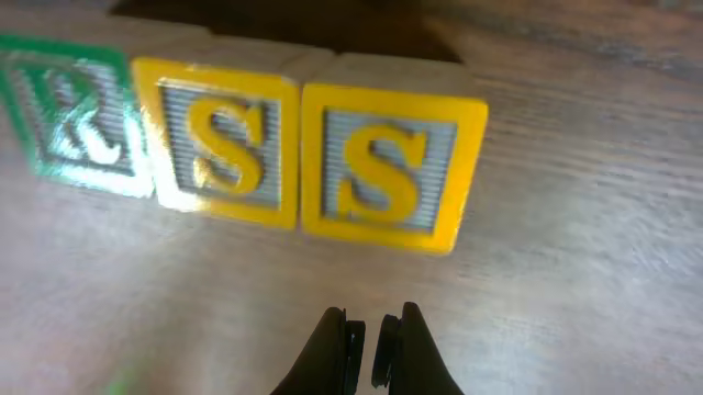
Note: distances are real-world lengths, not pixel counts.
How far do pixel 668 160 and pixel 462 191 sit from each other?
2.29 inches

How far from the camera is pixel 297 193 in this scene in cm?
6.8

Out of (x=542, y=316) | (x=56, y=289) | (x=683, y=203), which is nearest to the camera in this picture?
(x=683, y=203)

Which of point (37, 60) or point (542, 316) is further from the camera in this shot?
point (542, 316)

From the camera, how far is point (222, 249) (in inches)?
4.83

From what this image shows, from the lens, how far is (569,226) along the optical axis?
95 mm

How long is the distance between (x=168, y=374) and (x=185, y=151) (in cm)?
15.4

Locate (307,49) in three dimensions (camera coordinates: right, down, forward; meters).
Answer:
(-0.010, -0.034, 0.083)

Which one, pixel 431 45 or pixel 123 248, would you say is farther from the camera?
pixel 123 248

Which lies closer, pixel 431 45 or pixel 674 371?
pixel 431 45

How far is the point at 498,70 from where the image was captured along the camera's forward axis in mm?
79

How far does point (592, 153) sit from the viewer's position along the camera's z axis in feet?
0.276

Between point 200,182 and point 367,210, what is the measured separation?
34mm

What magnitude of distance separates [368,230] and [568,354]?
98 mm

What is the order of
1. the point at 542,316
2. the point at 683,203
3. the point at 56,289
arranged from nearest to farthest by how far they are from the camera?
the point at 683,203 → the point at 542,316 → the point at 56,289

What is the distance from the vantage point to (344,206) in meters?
0.068

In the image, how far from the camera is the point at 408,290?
0.117 meters

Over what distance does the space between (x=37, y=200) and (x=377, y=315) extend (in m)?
0.128

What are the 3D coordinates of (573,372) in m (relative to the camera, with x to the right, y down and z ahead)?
(0.079, 0.061, 0.123)

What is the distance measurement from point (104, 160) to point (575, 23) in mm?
100

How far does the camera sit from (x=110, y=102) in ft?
0.214

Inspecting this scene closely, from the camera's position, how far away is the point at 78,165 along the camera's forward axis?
7.5 cm

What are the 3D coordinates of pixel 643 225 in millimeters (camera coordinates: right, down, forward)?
(76, 8, 91)
